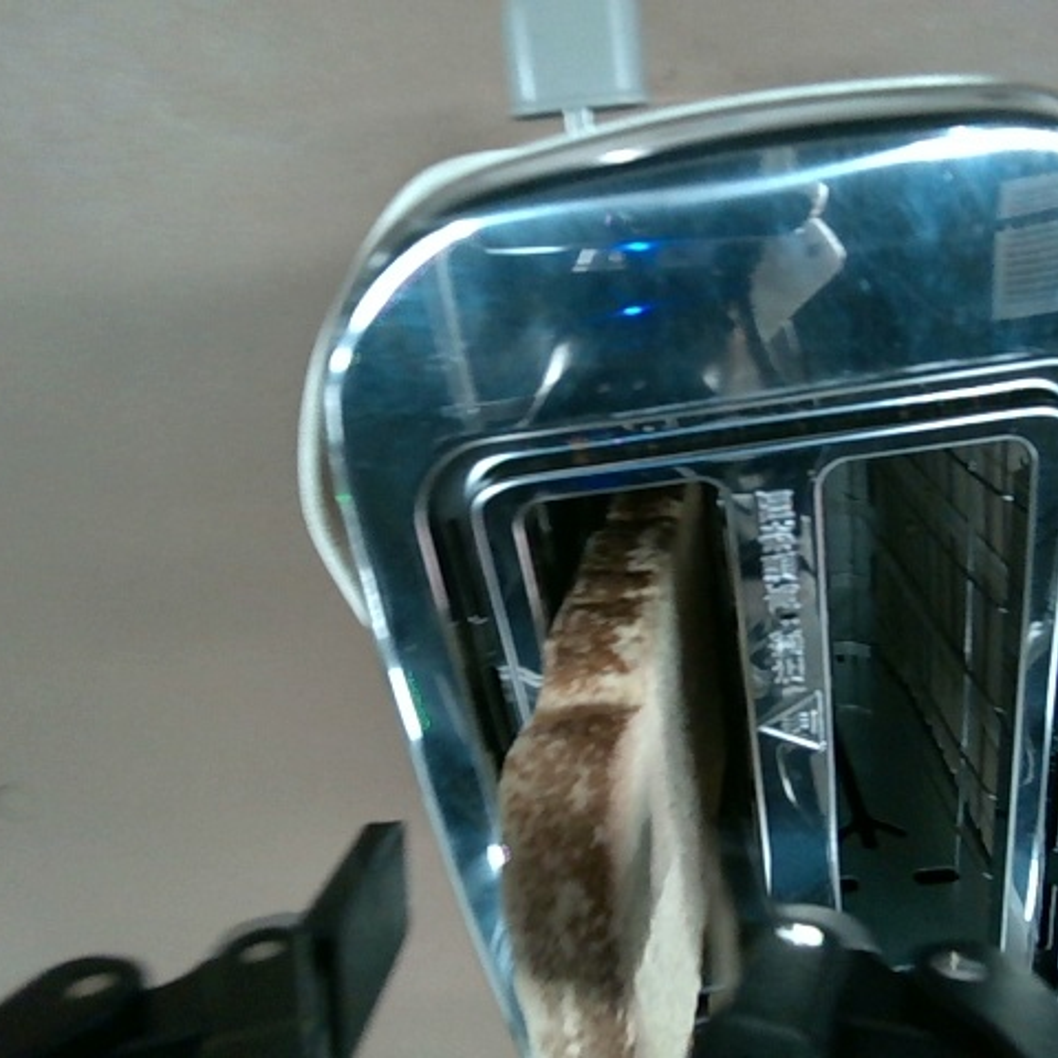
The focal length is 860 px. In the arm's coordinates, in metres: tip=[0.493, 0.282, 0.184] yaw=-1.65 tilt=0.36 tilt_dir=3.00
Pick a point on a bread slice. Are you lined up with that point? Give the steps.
Bread slice: pixel (613, 871)
Where the gripper would land: (559, 861)
Offset right in the image ≈ 0.011 m
Offset up in the image ≈ 0.025 m
Image right, in the arm's axes = (cos(yaw), sin(yaw)) = (cos(-1.65), sin(-1.65)) = (-0.079, -0.997)
Image up, in the arm's axes = (-sin(yaw), cos(yaw)) = (0.997, -0.079)
Move = offset right × image right + offset up × image up = 0.011 × (-0.079, -0.997) + 0.025 × (0.997, -0.079) = (0.024, -0.013) m
Goal = tip + move = (0.493, 0.282) + (0.024, -0.013) = (0.517, 0.269) m
Length of the move = √(0.024² + (-0.013)²) = 0.027 m
Lined up (within 0.02 m)? 0.027 ≥ 0.02, so no
